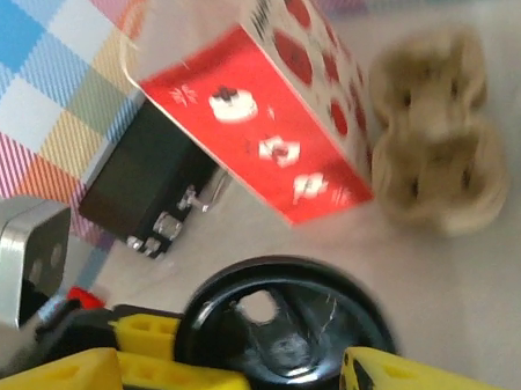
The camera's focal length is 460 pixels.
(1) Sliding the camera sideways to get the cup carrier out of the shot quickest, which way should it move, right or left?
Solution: left
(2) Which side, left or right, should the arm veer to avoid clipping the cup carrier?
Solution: left
